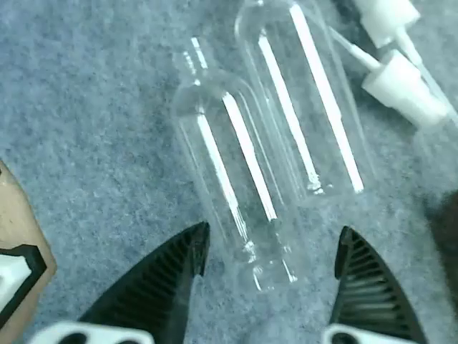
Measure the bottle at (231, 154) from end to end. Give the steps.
True span ~ 14.0 cm
Edge pixels: (192, 38), (276, 288)
Span in pixels = sqrt((276 - 192)**2 + (288 - 38)**2) = 264 px
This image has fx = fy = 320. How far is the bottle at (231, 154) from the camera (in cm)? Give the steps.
Depth = focal length * true span / span in pixels = 320 * 14.0 / 264 = 17.0 cm
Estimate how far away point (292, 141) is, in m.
0.17
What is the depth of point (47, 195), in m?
0.17
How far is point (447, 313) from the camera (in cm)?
18.1
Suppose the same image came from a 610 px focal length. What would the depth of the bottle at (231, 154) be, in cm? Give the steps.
Depth = focal length * true span / span in pixels = 610 * 14.0 / 264 = 32.3 cm
